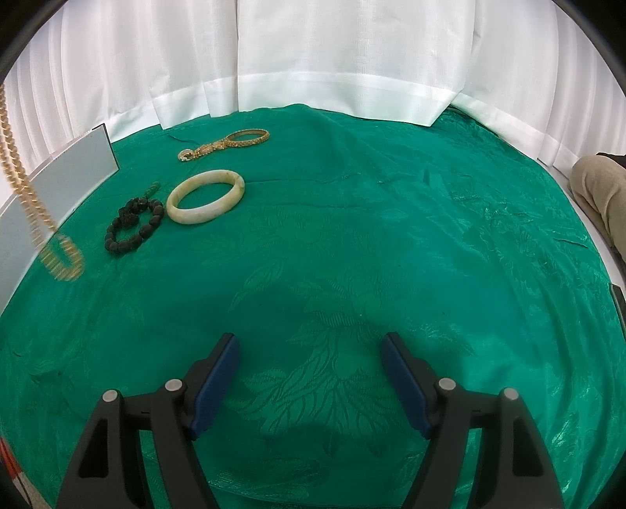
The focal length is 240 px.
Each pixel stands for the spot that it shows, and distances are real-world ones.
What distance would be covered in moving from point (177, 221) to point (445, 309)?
21.2 centimetres

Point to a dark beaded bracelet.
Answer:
(133, 227)

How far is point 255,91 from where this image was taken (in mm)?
401

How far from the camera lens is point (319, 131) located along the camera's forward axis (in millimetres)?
285

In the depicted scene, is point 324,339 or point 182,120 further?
point 182,120

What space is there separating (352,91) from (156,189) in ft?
1.23

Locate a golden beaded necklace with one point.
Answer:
(24, 188)

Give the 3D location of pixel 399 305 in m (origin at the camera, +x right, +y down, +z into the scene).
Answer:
(0.052, 0.020, 0.129)

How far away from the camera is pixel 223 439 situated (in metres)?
0.08

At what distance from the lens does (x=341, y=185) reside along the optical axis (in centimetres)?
20.7

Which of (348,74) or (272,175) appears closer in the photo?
(272,175)

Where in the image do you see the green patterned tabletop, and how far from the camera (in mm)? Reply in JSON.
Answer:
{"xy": [352, 235], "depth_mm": 166}

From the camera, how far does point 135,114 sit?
0.41 meters

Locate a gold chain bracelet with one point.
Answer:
[225, 144]

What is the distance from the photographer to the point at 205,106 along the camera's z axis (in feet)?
1.48

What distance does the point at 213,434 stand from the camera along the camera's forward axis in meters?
0.08

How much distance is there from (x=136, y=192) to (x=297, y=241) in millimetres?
223

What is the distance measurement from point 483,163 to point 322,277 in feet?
1.13

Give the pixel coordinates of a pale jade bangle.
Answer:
(206, 197)

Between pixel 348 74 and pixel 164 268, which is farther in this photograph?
pixel 348 74

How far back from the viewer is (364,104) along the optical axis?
0.36 m

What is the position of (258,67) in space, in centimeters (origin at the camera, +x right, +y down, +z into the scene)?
(-10.6, -42.2, 35.9)
